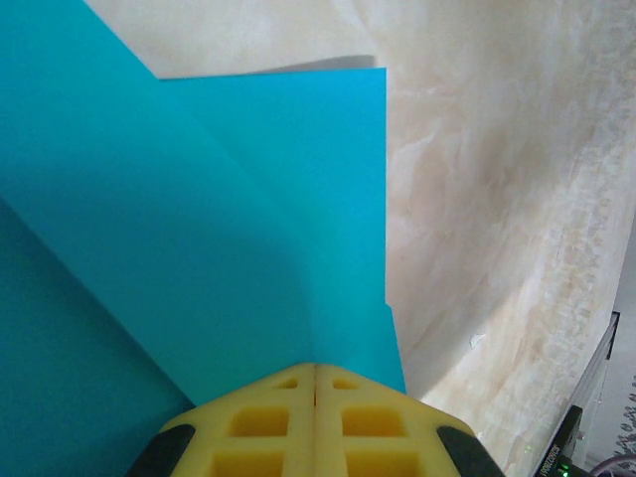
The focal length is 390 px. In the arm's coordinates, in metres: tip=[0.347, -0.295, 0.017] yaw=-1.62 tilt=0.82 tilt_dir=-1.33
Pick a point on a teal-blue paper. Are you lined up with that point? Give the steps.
Teal-blue paper: pixel (233, 248)
Where the gripper would land, going straight down: (314, 384)
Offset right in the picture ~ -0.023 m
Offset up in the picture ~ 0.038 m
Picture right, in the arm's axes = (cos(yaw), sin(yaw)) = (cos(-1.62), sin(-1.62)) = (-0.049, -0.999)
Picture up, in the arm's axes = (-sin(yaw), cos(yaw)) = (0.999, -0.049)
Move = offset right * picture right + offset up * picture up = -0.023 * (-0.049, -0.999) + 0.038 * (0.999, -0.049) = (0.039, 0.021) m
Goal = tip + move = (0.347, -0.295) + (0.039, 0.021) = (0.386, -0.274) m
Distance to move = sqrt(0.039**2 + 0.021**2) = 0.044 m
Lined up (within 0.02 m)? 0.044 >= 0.02, so no
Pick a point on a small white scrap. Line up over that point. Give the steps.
Small white scrap: pixel (475, 338)
Where the gripper would land, going straight down: (314, 384)
Offset right in the picture ~ 0.101 m
Offset up in the picture ~ -0.027 m, after correcting for the viewing angle (in raw pixels, the point is above the landing spot)
Picture right, in the arm's axes = (cos(yaw), sin(yaw)) = (cos(-1.62), sin(-1.62)) = (-0.049, -0.999)
Picture up, in the arm's axes = (-sin(yaw), cos(yaw)) = (0.999, -0.049)
Move = offset right * picture right + offset up * picture up = 0.101 * (-0.049, -0.999) + (-0.027) * (0.999, -0.049) = (-0.032, -0.100) m
Goal = tip + move = (0.347, -0.295) + (-0.032, -0.100) = (0.315, -0.395) m
Distance to move = sqrt((-0.032)**2 + (-0.100)**2) = 0.105 m
Lined up before the move (within 0.02 m)? 0.105 >= 0.02, so no
